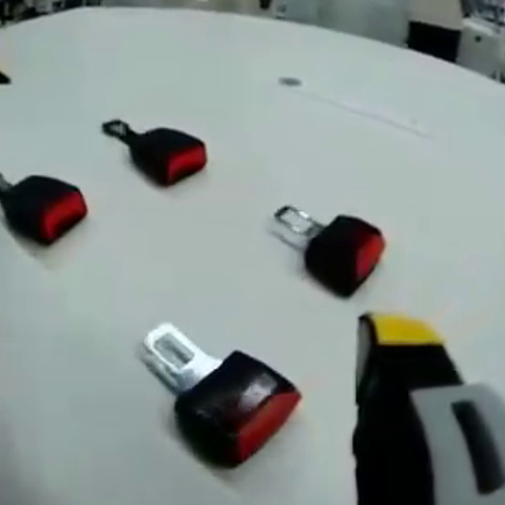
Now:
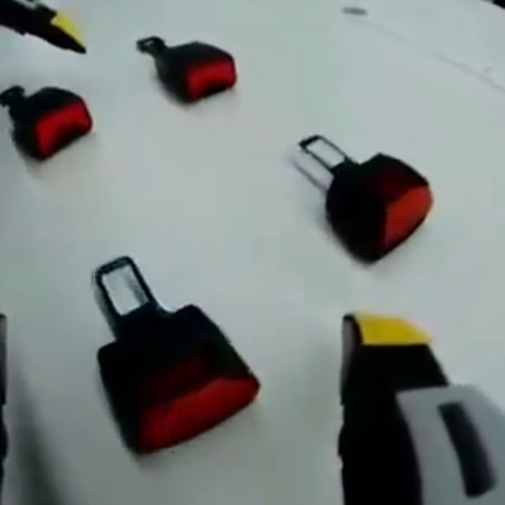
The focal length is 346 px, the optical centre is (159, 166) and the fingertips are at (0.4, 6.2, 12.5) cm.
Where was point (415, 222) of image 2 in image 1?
[374, 262]
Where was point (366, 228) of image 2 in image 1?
[341, 269]
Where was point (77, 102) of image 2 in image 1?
[74, 192]
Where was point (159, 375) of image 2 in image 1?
[232, 405]
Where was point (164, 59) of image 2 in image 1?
[136, 145]
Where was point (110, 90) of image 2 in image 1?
[90, 175]
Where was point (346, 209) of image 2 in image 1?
[324, 260]
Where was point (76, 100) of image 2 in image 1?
[72, 191]
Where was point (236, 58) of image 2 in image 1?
[205, 144]
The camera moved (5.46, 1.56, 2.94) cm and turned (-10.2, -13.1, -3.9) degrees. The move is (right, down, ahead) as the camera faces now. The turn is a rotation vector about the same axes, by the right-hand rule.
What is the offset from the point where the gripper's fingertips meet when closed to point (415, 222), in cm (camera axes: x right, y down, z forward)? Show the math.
Same point in image 1: (374, 262)
Lens distortion: noticeable, but triangulation still works here
Without the rotation = (374, 262) rotated by (10.2, 13.1, 3.9) degrees = (485, 229)
Parallax in x = 485 - 415 = 70 px
Pixels from centre = 485 - 159 = 326 px
Depth = (focal length * move right - pixels from centre * move ahead) / parallax = (346 * 5.46 - 326 * 2.94) / 70 = (1889.16 - 958.44) / 70 = 930.72 / 70 = 13.3 cm
Right of the camera ≈ 12.5 cm
Down from the camera ≈ 2.7 cm
From the fingertips = (right, down, depth) - fingertips = (12.5, 2.7, 13.3) - (0.4, 6.2, 12.5) = (12.1, -3.5, 0.8) cm
Between the fingers? no
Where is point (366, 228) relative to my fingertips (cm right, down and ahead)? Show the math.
Same point in image 1: (341, 269)
Lens distortion: noticeable, but triangulation still works here
Without the rotation = (341, 269) rotated by (10.2, 13.1, 3.9) degrees = (440, 232)
Parallax in x = 440 - 366 = 74 px
Pixels from centre = 440 - 159 = 281 px
Depth = (focal length * move right - pixels from centre * move ahead) / parallax = (346 * 5.46 - 281 * 2.94) / 74 = (1889.16 - 826.14) / 74 = 1063.02 / 74 = 14.4 cm
Right of the camera ≈ 10.1 cm
Down from the camera ≈ 3.0 cm
From the fingertips = (right, down, depth) - fingertips = (10.1, 3.0, 14.4) - (0.4, 6.2, 12.5) = (9.7, -3.2, 1.9) cm
Between the fingers? no
